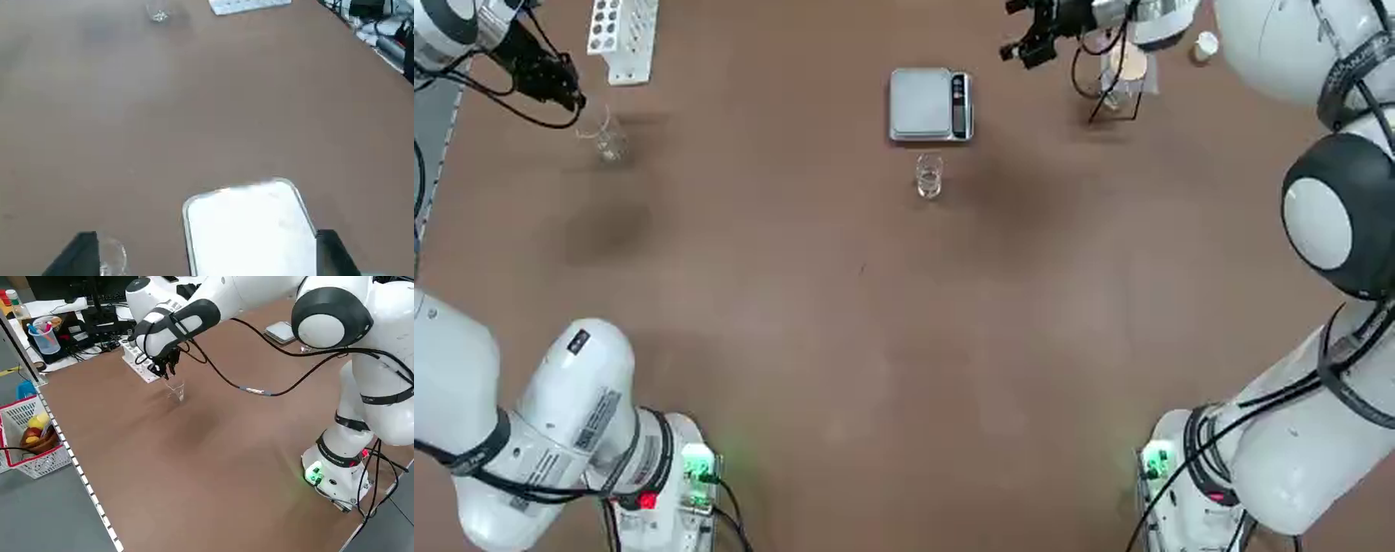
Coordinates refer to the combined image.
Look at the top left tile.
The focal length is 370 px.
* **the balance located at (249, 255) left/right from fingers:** 2.6 centimetres to the right
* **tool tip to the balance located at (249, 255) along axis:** 22.5 centimetres
